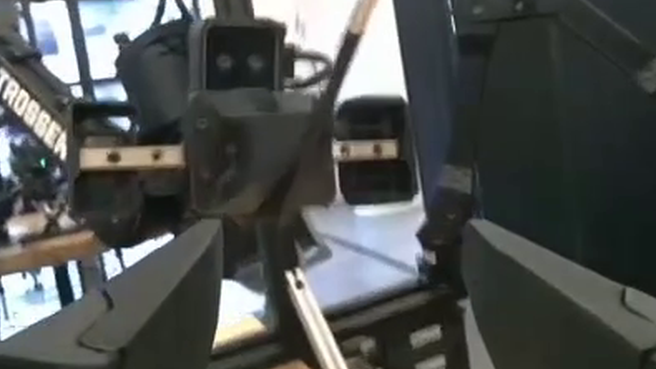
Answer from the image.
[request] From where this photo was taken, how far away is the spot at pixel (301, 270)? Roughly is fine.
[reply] 645 millimetres
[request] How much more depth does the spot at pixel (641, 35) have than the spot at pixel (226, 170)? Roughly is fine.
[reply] 1526 millimetres
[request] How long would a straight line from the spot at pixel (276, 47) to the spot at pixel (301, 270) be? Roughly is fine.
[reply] 383 millimetres
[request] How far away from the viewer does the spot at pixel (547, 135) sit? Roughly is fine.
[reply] 2258 millimetres
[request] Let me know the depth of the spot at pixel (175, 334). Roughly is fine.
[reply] 77 millimetres
